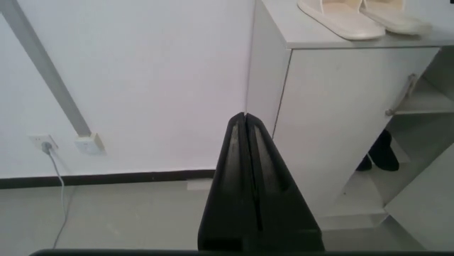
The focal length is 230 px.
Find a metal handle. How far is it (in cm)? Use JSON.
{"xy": [410, 84], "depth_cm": 44.7}
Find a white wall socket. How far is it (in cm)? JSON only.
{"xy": [38, 139], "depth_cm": 85.4}
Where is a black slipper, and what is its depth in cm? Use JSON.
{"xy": [381, 155], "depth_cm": 77.8}
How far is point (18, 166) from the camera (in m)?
0.95
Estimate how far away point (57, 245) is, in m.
0.86
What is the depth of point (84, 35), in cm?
63.0
